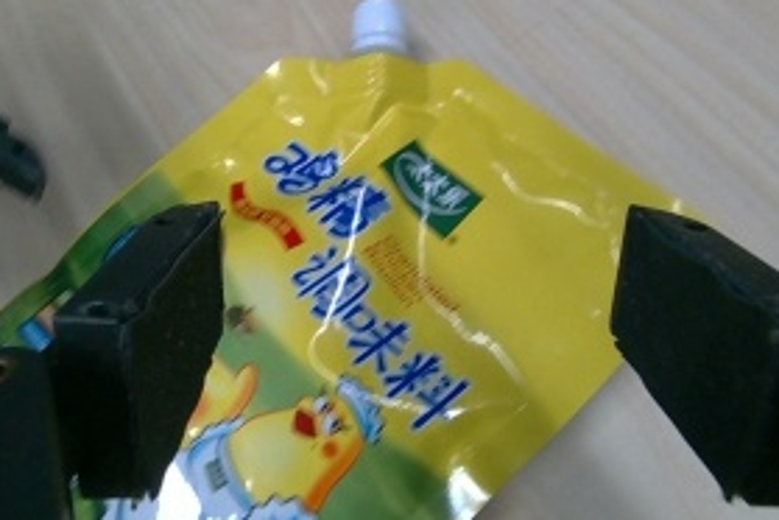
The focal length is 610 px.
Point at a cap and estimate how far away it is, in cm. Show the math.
Location: (378, 26)
Edge pixels: (353, 26), (406, 26)
Size in pixels = 406 − 353 = 53 px
Physical size ≈ 1.9 cm
Depth = focal length × physical size / size in pixels = 610 × 1.9 / 53 = 21.9 cm
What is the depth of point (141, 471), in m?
0.069
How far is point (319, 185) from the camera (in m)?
0.200
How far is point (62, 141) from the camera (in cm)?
24.4
